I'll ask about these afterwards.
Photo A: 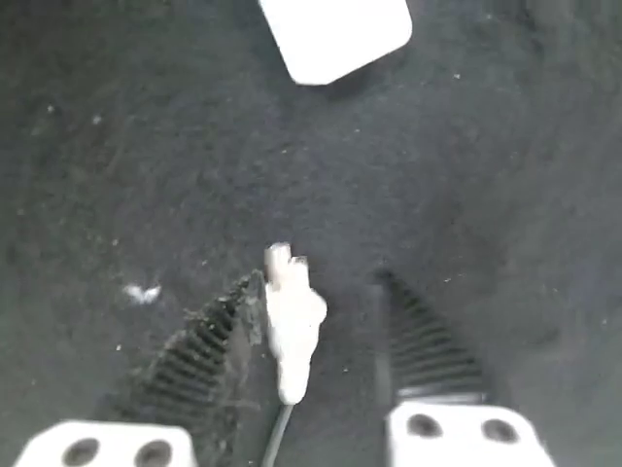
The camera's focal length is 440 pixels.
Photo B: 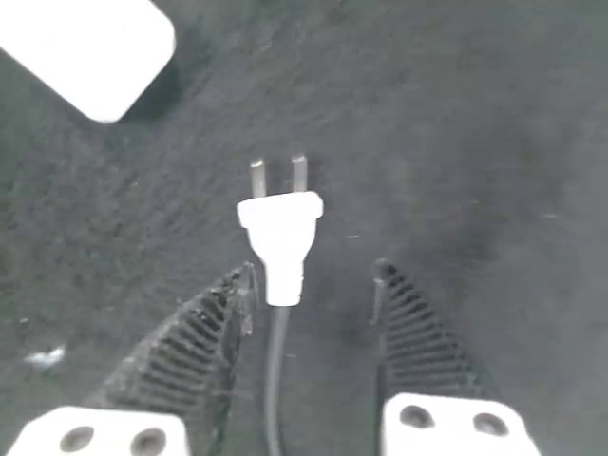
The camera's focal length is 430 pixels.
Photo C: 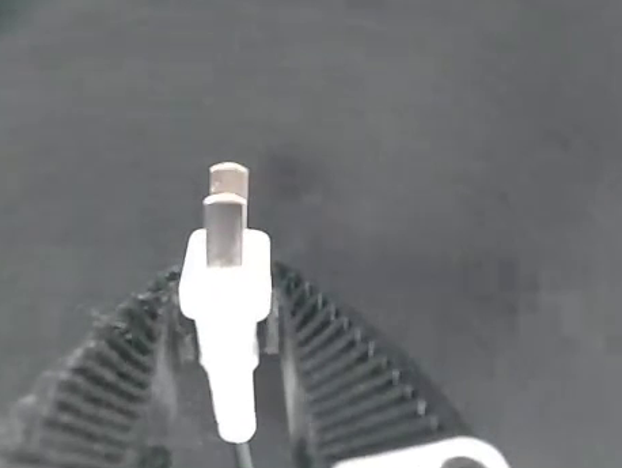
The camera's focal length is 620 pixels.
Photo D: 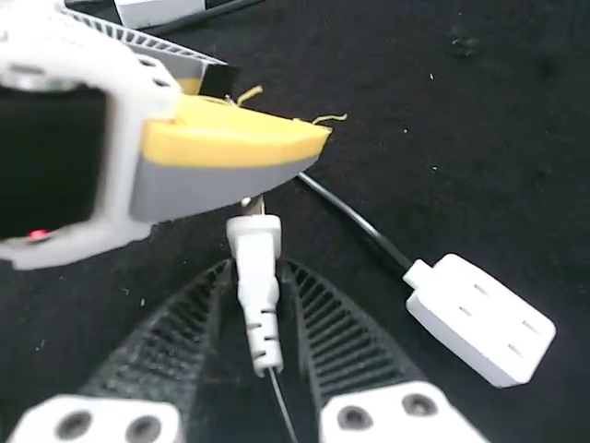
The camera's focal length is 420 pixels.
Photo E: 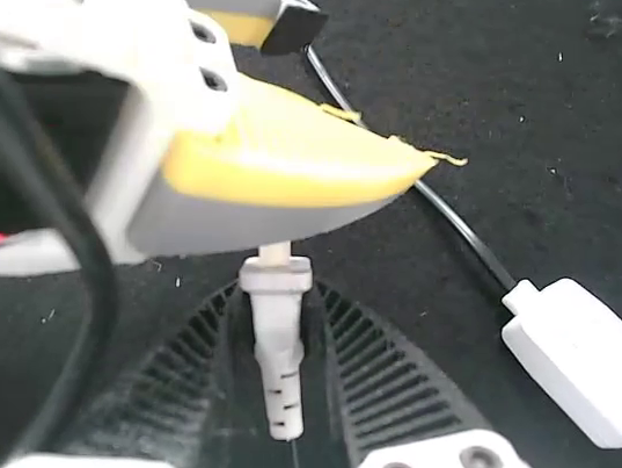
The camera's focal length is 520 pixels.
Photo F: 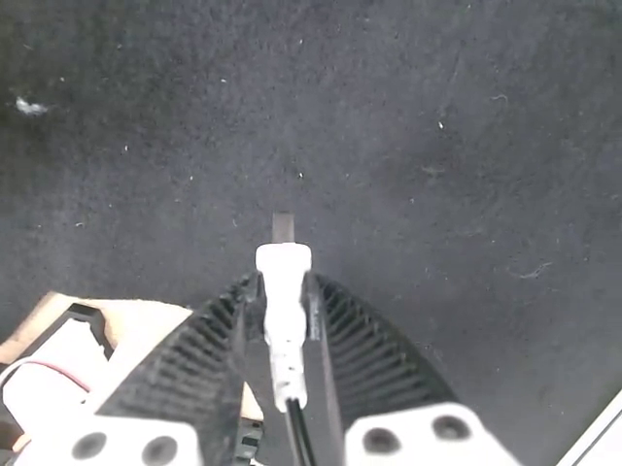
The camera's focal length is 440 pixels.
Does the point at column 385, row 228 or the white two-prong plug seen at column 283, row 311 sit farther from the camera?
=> the point at column 385, row 228
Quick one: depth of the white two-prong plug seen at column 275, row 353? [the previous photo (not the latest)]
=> It's roughly 4.7 inches from the lens.
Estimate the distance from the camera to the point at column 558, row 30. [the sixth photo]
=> It's roughly 6.2 inches from the lens.
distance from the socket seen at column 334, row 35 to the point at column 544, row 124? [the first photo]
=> Around 3.4 inches.
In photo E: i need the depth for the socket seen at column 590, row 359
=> Around 6.4 inches.
